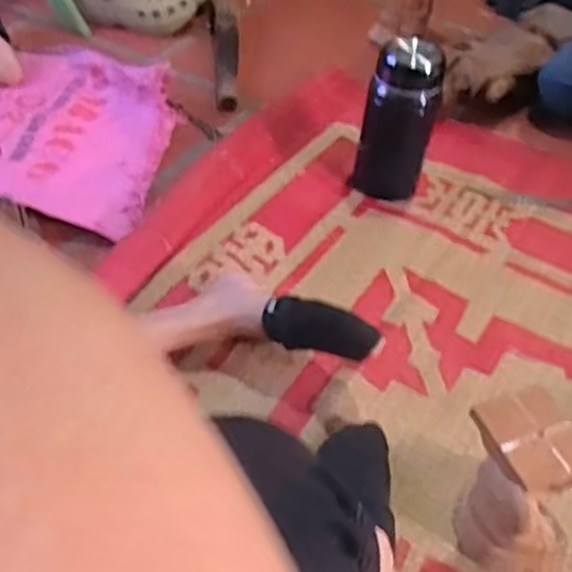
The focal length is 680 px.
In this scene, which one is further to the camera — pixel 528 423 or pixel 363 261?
pixel 363 261

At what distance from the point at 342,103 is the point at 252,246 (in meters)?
0.40

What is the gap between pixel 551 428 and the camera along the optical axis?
0.54 m

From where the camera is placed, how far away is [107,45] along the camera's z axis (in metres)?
1.24

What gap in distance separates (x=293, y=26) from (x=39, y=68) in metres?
0.46

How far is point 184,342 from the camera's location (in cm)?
73.0

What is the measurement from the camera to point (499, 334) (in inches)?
32.41

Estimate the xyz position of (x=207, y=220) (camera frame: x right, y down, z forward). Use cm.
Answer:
(-10.4, -8.7, 90.6)

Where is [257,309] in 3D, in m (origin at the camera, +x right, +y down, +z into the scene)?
(-0.031, 0.026, 0.738)

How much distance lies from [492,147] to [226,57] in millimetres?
469

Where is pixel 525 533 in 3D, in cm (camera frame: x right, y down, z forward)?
(20.7, 21.5, 58.8)

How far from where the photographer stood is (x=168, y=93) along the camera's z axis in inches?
41.97

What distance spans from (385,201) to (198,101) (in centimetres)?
35.5

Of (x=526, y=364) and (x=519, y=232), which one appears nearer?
(x=526, y=364)

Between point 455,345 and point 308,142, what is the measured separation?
42.9cm

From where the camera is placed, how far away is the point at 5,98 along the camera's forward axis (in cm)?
105.2

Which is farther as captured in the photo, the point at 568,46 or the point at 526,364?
the point at 568,46

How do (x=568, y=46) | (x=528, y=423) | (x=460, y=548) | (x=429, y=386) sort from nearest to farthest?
(x=528, y=423) → (x=460, y=548) → (x=429, y=386) → (x=568, y=46)

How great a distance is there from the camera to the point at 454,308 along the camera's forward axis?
33.51 inches

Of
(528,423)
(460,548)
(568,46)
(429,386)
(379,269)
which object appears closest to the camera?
(528,423)

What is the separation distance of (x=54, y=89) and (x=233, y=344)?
56.7 cm

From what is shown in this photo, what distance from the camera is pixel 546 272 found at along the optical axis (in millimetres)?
903

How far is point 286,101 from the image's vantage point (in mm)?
1108
